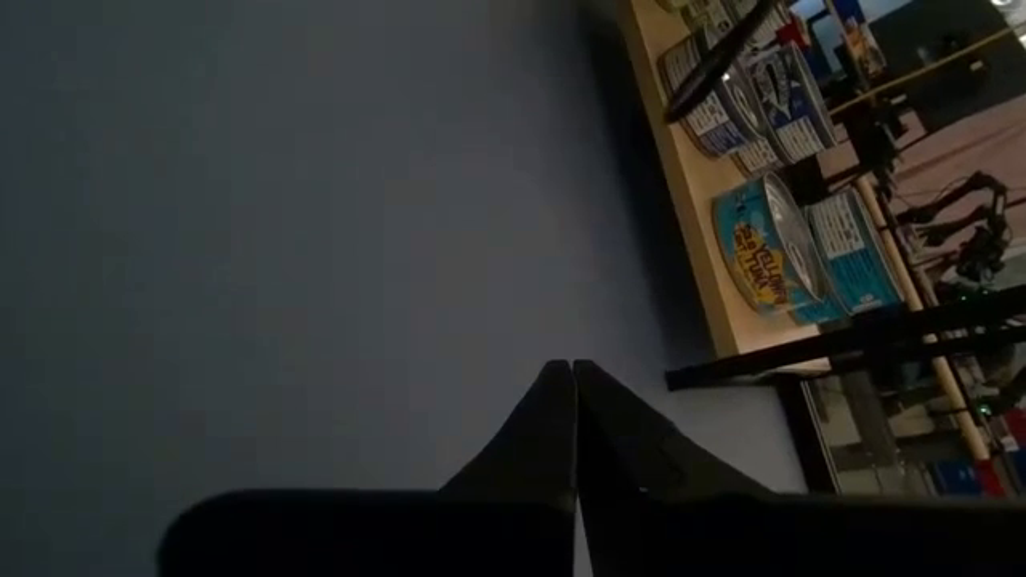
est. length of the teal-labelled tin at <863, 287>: 82mm.
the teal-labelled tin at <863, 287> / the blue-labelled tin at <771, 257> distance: 102mm.
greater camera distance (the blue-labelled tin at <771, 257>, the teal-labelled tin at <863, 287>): The teal-labelled tin.
